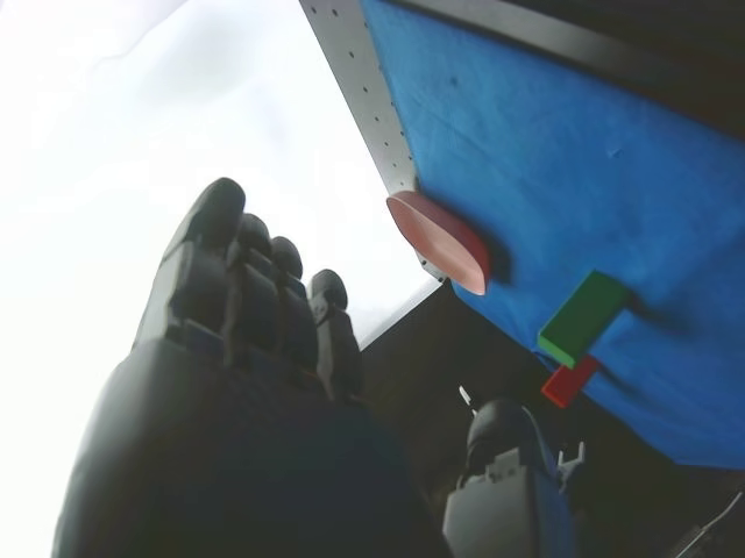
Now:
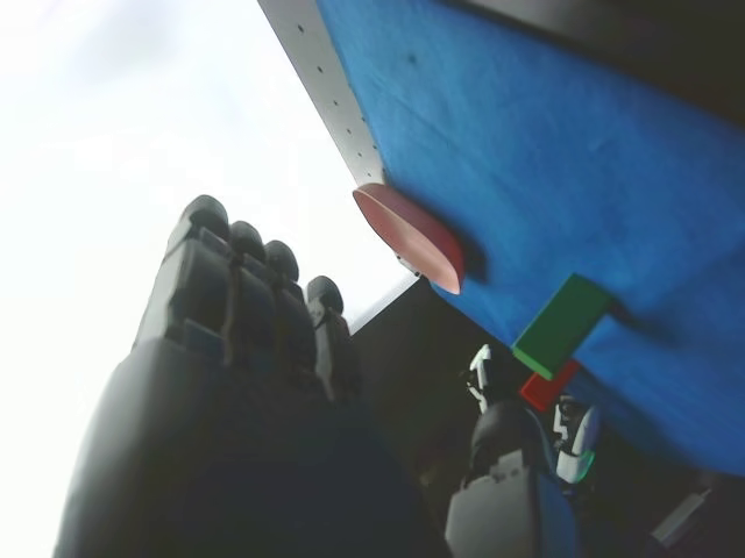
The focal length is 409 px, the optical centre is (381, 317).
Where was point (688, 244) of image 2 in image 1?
[695, 237]
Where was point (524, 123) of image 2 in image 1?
[551, 135]
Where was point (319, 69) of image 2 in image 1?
[365, 89]
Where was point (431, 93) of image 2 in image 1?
[468, 110]
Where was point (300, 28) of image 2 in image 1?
[351, 54]
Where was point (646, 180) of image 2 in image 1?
[657, 182]
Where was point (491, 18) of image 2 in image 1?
[526, 50]
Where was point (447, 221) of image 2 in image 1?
[475, 225]
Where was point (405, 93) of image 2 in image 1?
[445, 110]
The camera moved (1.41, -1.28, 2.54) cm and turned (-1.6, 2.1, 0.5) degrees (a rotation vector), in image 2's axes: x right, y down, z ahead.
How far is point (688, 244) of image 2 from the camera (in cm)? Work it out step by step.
In image 1: (695, 237)
Lens distortion: too large to triangulate
Estimated depth ≈ 13.6 cm
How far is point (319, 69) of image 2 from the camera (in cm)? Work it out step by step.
In image 1: (365, 89)
Lens distortion: too large to triangulate
Estimated depth ≈ 22.5 cm
